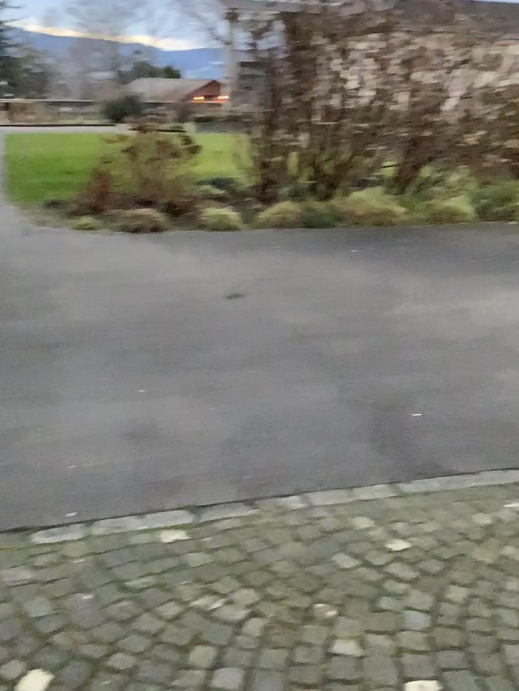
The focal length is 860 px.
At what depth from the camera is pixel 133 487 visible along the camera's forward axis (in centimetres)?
334

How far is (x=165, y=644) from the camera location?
2395mm

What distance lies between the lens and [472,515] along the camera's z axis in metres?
3.16

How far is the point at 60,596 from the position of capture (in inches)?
103

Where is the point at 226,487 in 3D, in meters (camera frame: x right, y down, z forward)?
(-0.13, 0.56, 3.35)

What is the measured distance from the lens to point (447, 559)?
2847 millimetres

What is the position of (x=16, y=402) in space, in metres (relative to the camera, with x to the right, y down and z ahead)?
(-1.19, 0.28, 4.23)

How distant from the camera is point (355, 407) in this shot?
4252 millimetres

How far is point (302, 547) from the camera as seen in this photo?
2.91 m

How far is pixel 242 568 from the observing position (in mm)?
2781

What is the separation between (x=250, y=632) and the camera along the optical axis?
2.45 metres

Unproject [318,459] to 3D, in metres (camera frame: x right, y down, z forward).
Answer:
(0.25, 0.48, 3.62)
